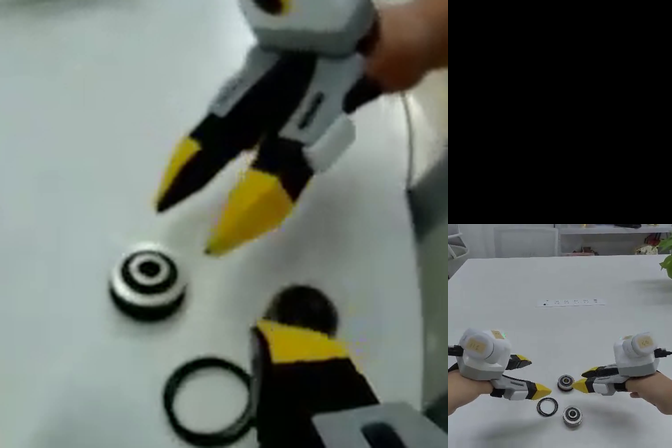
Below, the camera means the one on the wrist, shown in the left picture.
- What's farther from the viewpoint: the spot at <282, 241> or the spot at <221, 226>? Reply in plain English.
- Depth comparison of the spot at <282, 241> and the spot at <221, 226>: the farther is the spot at <282, 241>.
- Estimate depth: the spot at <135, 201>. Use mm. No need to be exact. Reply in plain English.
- The range from the camera to the spot at <135, 201> is 260 millimeters.
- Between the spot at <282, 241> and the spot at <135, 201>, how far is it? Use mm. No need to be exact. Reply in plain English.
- The spot at <135, 201> and the spot at <282, 241> sit about 107 millimeters from each other.
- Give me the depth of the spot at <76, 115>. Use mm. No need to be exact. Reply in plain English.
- The range from the camera to the spot at <76, 115> is 324 millimeters.
